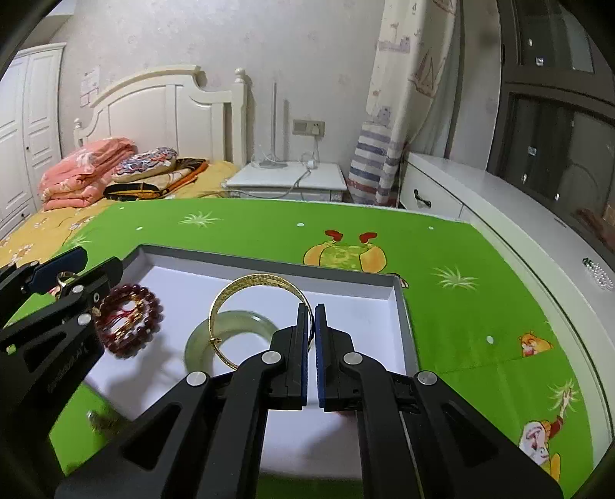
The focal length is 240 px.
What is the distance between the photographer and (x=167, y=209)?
384mm

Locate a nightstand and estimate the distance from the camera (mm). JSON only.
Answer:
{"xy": [286, 179], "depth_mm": 1014}

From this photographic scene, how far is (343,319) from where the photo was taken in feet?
0.68

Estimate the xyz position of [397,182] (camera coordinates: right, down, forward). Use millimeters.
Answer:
(335, -270, 829)

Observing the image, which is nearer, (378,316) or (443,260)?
(378,316)

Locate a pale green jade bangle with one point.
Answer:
(231, 340)

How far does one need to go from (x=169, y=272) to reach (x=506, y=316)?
0.40 meters

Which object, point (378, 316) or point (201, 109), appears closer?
point (378, 316)

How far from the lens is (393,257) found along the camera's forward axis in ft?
0.95

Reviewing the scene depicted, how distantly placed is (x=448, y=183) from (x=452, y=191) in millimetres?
30

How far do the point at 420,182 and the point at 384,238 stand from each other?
1.526ft

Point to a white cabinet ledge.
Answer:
(519,215)

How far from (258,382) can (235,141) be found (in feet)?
4.50

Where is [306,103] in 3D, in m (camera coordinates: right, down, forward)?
(-0.012, -0.807, 1.096)

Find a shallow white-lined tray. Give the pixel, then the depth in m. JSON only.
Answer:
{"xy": [398, 307], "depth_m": 0.194}

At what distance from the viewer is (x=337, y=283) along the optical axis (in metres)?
0.22

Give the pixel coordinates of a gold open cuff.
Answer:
[65,278]

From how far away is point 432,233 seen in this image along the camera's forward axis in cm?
35.5

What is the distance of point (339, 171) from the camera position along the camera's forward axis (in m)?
1.18

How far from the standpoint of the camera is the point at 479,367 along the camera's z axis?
0.16m

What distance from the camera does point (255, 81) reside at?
101.7 centimetres

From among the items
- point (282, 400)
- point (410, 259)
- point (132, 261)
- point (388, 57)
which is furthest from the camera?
point (388, 57)

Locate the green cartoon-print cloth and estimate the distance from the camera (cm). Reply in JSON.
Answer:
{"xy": [461, 307], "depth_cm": 22.0}
